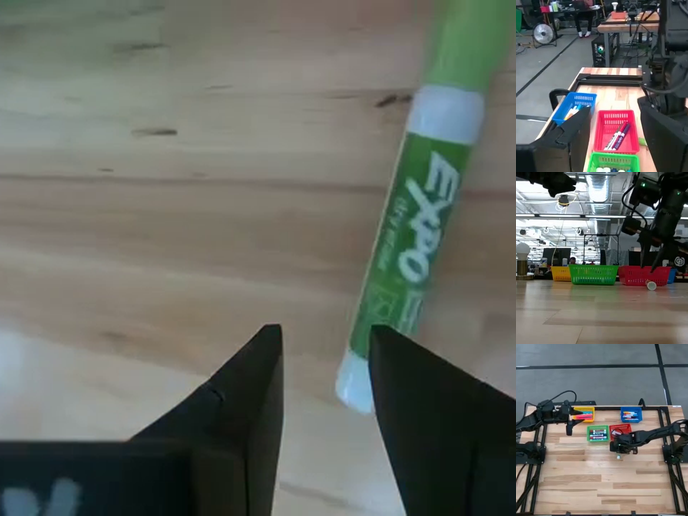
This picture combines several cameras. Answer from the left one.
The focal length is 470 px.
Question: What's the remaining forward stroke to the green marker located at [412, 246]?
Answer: Roughly 0.012 meters.

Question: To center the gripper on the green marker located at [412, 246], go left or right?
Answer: right

